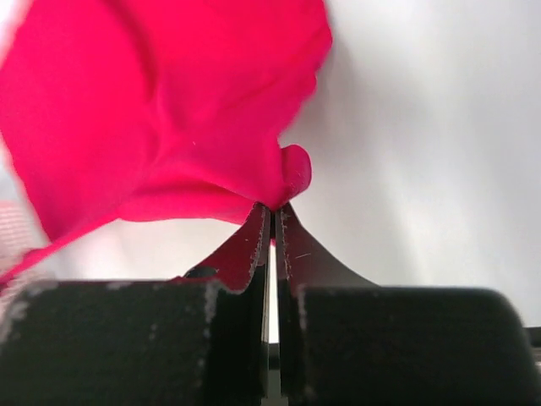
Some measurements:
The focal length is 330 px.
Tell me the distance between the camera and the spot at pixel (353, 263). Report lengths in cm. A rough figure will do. It's about 32 cm away.
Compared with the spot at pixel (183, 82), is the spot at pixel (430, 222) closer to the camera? Yes
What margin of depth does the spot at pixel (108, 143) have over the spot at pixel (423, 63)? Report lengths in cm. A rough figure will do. 10 cm farther.
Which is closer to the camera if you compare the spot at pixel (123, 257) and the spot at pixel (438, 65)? I'd say the spot at pixel (438, 65).
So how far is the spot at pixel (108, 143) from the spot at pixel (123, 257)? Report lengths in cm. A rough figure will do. I'd say 14 cm.
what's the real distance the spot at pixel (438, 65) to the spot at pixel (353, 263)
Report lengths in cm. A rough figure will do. Looks like 19 cm.
